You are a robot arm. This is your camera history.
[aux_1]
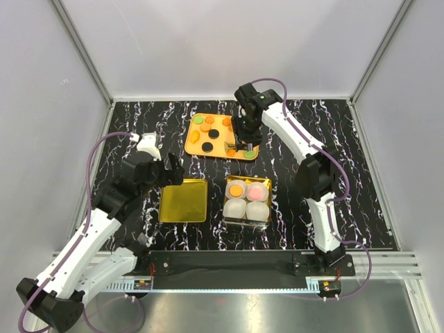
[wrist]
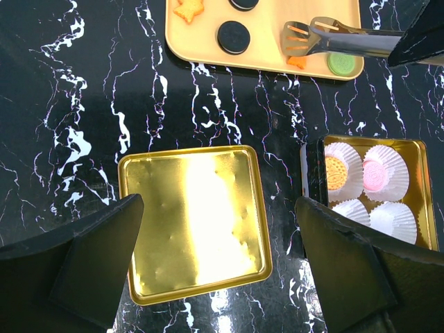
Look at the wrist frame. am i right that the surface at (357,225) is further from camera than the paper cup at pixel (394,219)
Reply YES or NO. NO
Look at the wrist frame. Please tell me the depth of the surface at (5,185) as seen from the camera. Around 11.7 inches
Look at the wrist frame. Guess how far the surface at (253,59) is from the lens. Around 15.3 inches
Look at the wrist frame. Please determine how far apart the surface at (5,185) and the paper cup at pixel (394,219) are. Around 19.7 inches
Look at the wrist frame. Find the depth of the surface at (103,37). Around 13.5 inches
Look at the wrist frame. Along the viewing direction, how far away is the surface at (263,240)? Around 14.1 inches
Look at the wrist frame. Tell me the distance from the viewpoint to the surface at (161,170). Around 13.3 inches
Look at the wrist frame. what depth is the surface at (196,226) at Around 13.4 inches
